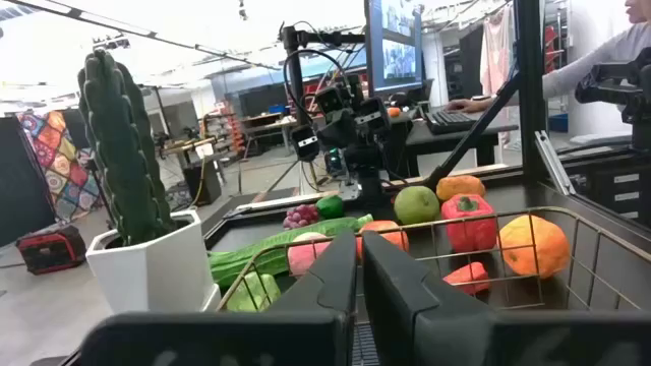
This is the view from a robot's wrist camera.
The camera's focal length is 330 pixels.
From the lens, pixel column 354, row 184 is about 72.0 cm away.
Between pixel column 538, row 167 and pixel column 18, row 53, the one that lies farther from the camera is pixel column 18, row 53.
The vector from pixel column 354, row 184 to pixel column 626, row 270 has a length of 47.0 cm.
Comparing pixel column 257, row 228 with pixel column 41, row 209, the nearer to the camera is pixel column 257, row 228.
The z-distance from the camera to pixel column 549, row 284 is 32.0 cm.
